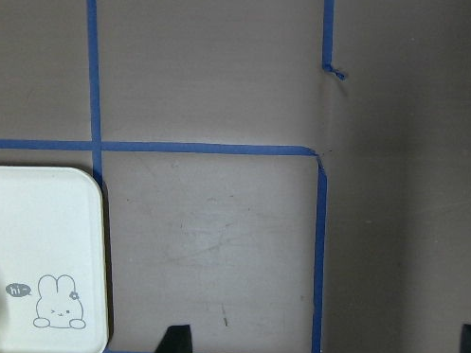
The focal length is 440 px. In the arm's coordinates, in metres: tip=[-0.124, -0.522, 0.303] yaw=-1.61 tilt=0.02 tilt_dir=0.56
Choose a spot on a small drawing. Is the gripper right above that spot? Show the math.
Small drawing: pixel (59, 306)
Spot straight below the gripper: (313, 201)
Error right in the image ≈ -0.287 m
Error up in the image ≈ -0.113 m
Image right, in the arm's axes = (cos(yaw), sin(yaw)) = (cos(-1.61), sin(-1.61)) = (-0.039, -0.999)
Image up, in the arm's axes = (-sin(yaw), cos(yaw)) = (0.999, -0.039)
Move = error right · image right + error up · image up = -0.287 · (-0.039, -0.999) + (-0.113) · (0.999, -0.039) = (-0.102, 0.291) m
Goal = tip + move = (-0.124, -0.522) + (-0.102, 0.291) = (-0.226, -0.231) m
Length of the move = √((-0.102)² + 0.291²) = 0.308 m
Lined up (within 0.02 m)? 0.308 ≥ 0.02, so no
